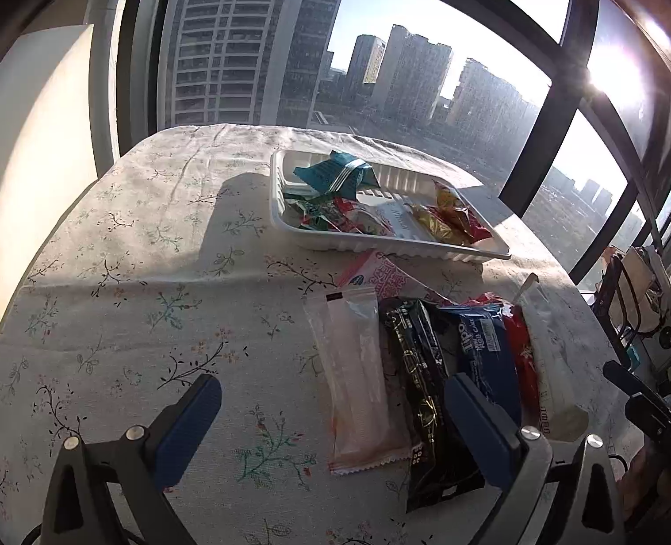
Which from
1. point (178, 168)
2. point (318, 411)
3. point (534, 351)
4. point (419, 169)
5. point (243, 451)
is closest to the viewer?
point (243, 451)

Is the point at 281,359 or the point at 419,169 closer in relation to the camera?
the point at 281,359

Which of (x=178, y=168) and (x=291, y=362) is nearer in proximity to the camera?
(x=291, y=362)

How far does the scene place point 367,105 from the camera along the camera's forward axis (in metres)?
0.569

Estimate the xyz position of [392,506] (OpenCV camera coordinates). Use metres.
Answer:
(0.031, 0.123, 0.102)

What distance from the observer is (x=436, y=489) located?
0.316 ft

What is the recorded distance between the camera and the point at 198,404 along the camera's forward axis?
3.12 inches

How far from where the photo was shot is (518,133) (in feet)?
2.125

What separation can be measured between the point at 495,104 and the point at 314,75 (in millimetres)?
515

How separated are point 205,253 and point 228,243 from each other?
2.3 centimetres

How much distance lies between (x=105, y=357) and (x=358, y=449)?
0.165 m

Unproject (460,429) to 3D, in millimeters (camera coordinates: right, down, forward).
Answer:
(48, 58, 82)

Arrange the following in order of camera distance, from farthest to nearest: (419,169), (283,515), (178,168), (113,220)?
(419,169) → (178,168) → (113,220) → (283,515)

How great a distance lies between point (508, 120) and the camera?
61.7 cm

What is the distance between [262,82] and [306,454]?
0.657 metres

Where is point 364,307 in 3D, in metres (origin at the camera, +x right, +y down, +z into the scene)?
(0.018, 0.021, 0.164)

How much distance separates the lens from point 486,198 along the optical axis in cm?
52.1

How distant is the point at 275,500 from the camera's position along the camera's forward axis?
95 mm

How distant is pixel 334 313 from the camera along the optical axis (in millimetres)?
158

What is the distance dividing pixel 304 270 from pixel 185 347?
111mm

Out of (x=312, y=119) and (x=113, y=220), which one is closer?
(x=113, y=220)

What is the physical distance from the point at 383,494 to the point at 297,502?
4.7 centimetres

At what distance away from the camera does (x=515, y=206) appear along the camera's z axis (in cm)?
76.4
